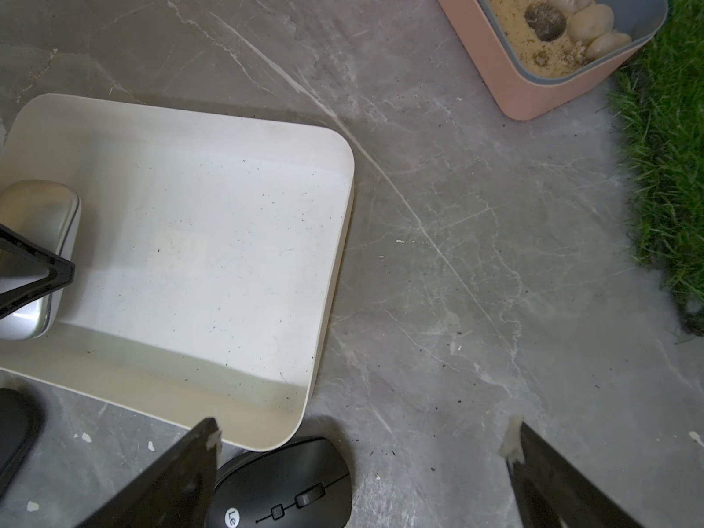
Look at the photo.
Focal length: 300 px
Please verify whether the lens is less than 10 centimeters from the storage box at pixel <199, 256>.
no

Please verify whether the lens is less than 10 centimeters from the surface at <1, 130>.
no

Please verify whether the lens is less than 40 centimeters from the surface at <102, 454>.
yes

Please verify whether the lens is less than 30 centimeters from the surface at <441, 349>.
yes

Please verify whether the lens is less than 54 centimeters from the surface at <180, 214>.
yes

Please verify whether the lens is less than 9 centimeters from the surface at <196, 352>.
no

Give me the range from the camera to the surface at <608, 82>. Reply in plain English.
From the lens, the surface at <608, 82> is about 22.0 centimeters away.

